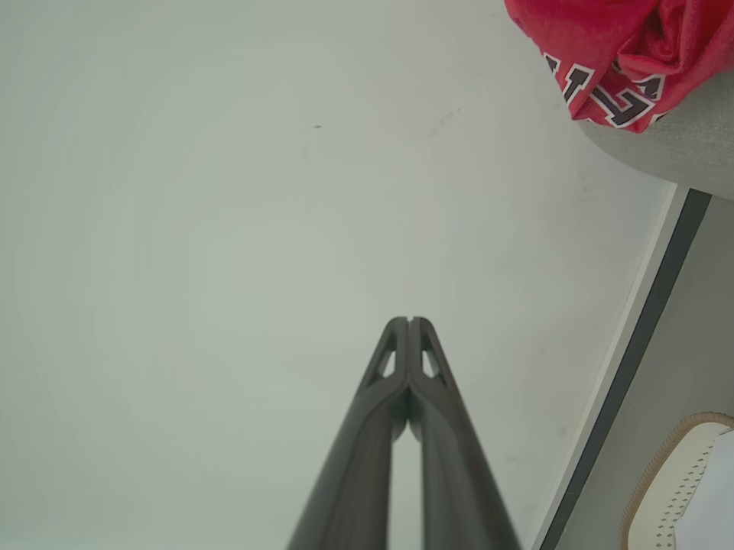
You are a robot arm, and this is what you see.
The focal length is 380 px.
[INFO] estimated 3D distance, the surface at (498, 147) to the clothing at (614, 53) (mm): 337
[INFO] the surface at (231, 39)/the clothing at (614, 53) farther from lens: surface at (231, 39)
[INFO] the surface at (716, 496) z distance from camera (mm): 361
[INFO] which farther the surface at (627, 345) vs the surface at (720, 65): surface at (627, 345)
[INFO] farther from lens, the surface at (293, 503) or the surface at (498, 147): surface at (293, 503)
